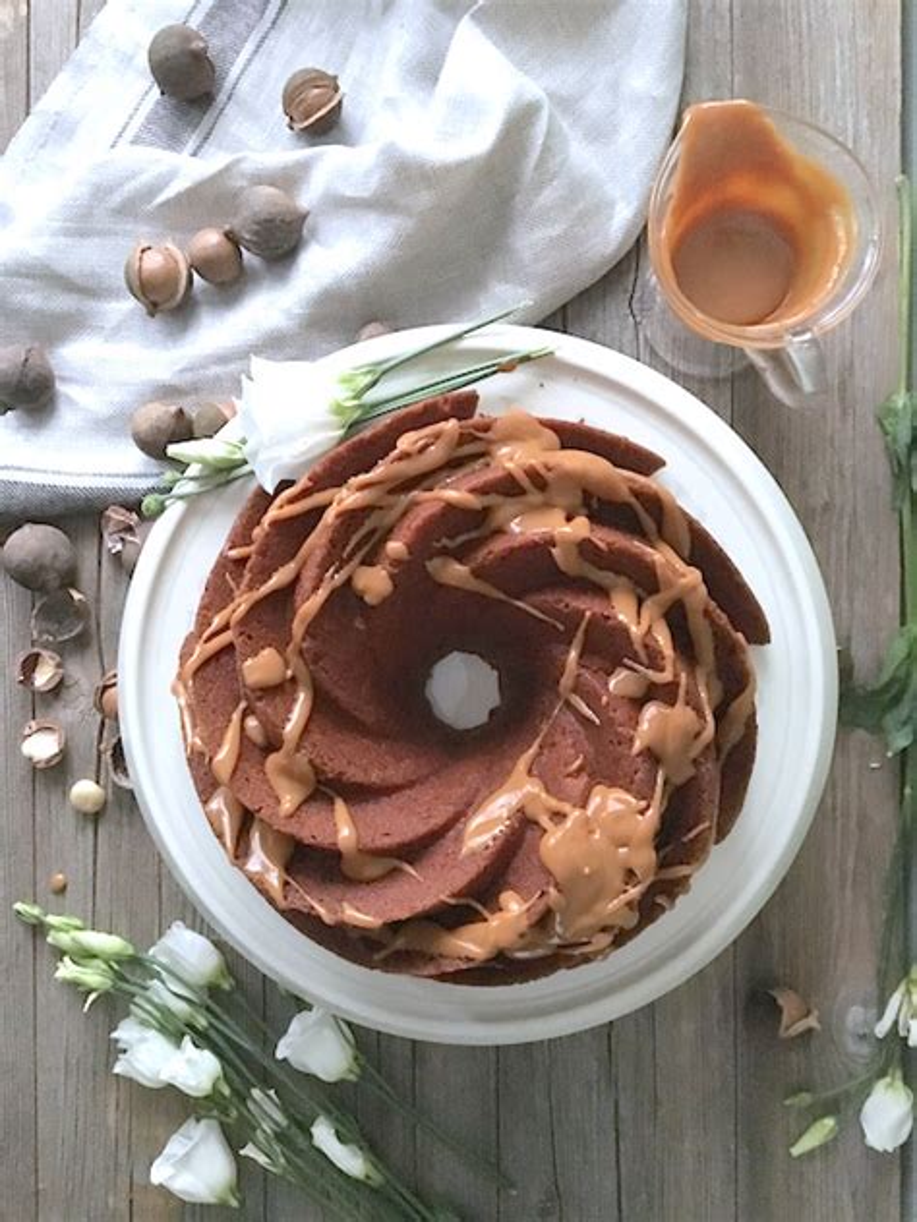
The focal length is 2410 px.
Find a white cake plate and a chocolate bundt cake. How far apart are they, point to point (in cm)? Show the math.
White cake plate: at (728, 867), depth ≈ 99.9 cm
Chocolate bundt cake: at (554, 733), depth ≈ 94.2 cm
Offset across the image ≈ 9.5 cm
Depth offset = 99.9 - 94.2 = 5.7 cm
Straight-line distance = √(offset across the image² + depth offset²) = √(9.5² + 5.7²) = 11.1 cm
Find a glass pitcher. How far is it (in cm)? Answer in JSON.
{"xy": [811, 316], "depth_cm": 102.8}
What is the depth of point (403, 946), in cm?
94.0
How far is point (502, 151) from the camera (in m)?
1.070
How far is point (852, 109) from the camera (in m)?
1.099
